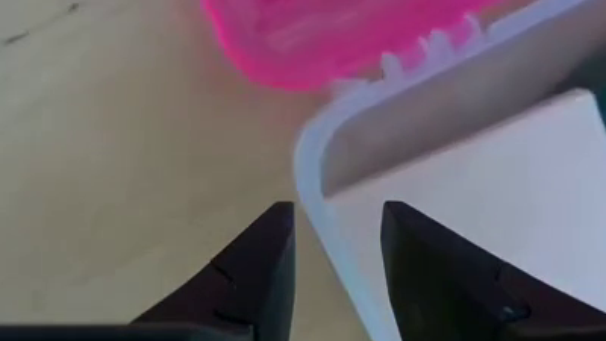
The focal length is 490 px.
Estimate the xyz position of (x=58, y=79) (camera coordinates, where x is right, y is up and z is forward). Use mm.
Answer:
(-64, 24, 124)

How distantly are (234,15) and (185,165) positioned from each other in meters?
0.043

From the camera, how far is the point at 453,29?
0.384 feet

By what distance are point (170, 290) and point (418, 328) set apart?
82mm

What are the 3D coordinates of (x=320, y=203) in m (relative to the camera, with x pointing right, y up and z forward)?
(0.004, -0.009, 0.130)

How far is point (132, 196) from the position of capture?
0.133 m

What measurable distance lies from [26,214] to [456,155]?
11.4 cm

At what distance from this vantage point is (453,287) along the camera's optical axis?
0.225 ft

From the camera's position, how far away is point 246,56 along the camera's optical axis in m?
0.133

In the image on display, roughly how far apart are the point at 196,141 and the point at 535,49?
105 mm

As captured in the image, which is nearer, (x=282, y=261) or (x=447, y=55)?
(x=282, y=261)

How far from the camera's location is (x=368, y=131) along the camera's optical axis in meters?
0.142

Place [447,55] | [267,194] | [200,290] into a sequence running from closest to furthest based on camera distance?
[200,290]
[447,55]
[267,194]

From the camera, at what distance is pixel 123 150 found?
0.428 ft

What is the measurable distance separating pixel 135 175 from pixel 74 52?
0.117ft

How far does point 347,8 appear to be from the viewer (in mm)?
139

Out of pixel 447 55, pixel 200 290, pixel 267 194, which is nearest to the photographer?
pixel 200 290

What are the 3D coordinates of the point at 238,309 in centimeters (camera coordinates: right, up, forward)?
(-0.8, -1.7, 6.2)

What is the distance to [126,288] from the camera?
0.136 m

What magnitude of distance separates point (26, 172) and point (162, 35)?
0.050 metres

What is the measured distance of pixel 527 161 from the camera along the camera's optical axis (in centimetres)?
12.9

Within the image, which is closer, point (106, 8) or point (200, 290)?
point (200, 290)

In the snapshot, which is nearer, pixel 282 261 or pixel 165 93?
pixel 282 261
